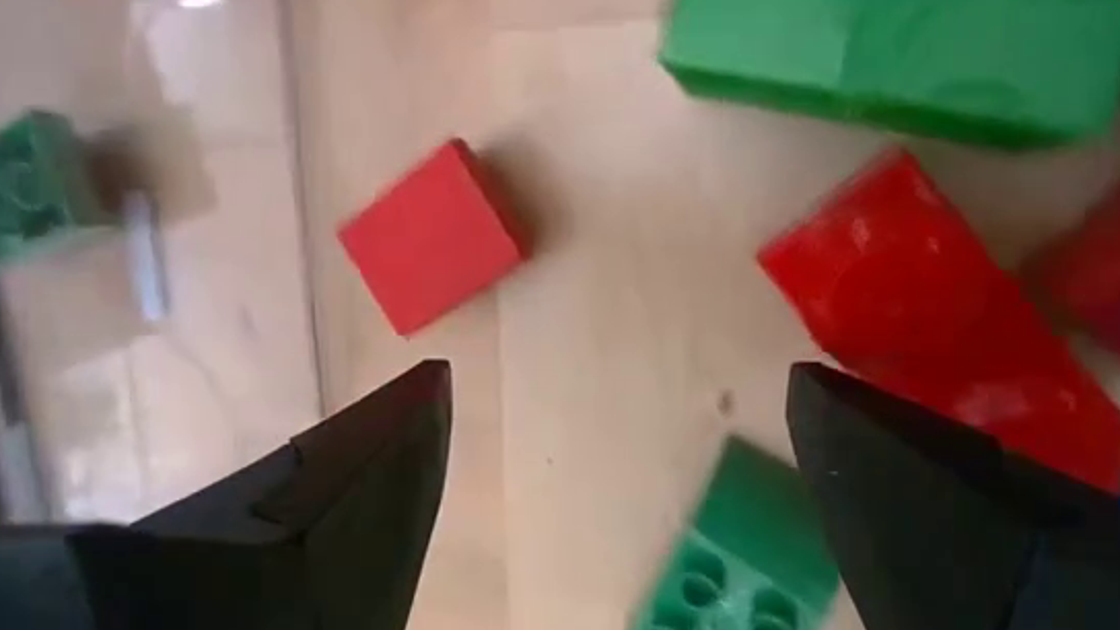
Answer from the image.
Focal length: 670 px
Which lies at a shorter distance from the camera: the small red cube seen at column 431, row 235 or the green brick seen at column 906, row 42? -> the green brick
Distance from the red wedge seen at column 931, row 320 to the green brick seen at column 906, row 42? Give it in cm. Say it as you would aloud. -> four centimetres
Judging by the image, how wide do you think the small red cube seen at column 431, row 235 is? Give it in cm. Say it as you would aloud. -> four centimetres
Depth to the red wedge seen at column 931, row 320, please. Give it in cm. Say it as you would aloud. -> eleven centimetres
